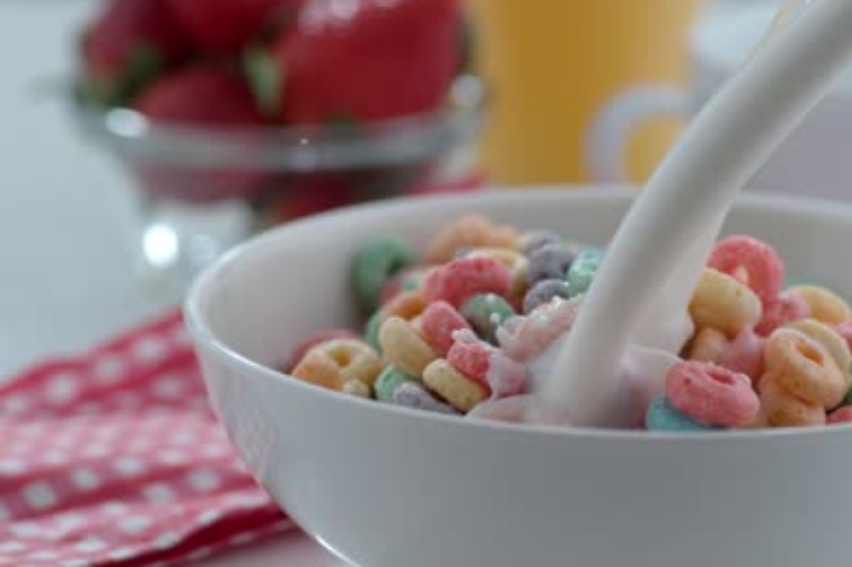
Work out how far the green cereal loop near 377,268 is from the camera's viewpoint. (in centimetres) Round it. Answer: Its depth is about 50 cm.
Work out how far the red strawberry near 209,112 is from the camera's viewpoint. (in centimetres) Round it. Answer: Its depth is about 67 cm.
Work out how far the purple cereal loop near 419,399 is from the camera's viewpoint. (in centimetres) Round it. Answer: Its depth is about 43 cm.
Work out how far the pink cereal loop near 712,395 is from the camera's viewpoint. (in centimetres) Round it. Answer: Its depth is about 41 cm.
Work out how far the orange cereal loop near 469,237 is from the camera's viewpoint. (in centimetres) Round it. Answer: Its depth is about 50 cm.
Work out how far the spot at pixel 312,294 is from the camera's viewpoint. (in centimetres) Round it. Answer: Its depth is about 50 cm.
